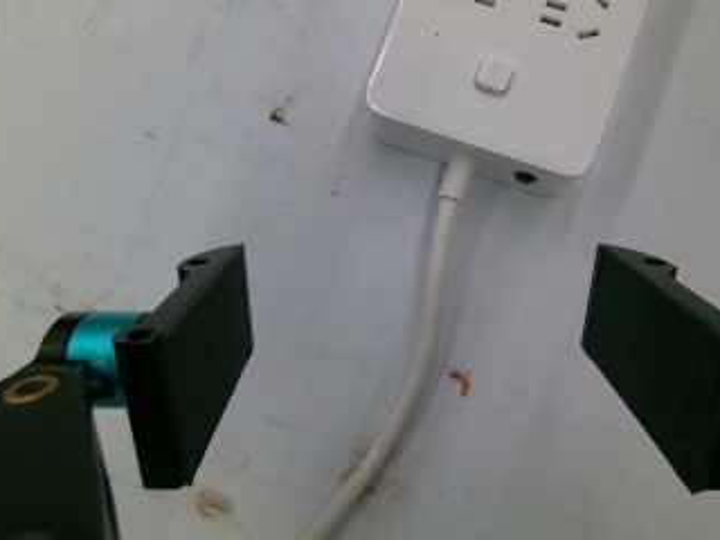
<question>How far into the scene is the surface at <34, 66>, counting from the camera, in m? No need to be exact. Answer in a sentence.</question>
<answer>The depth of the surface at <34, 66> is 0.23 m.</answer>
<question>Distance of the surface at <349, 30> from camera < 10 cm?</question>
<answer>no</answer>
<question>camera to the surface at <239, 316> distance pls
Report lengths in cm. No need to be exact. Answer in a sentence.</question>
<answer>From where the picture was taken, the surface at <239, 316> is about 10 cm away.</answer>
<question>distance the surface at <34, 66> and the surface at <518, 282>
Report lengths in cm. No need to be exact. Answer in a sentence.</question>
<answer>Measured point to point, the surface at <34, 66> and the surface at <518, 282> are 24 cm apart.</answer>
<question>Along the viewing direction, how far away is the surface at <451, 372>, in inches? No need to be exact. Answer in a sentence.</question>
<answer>The distance from the camera to the surface at <451, 372> is 8 in.</answer>
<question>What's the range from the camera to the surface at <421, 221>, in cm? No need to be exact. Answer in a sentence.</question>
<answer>The surface at <421, 221> appears at a camera distance of 20 cm.</answer>
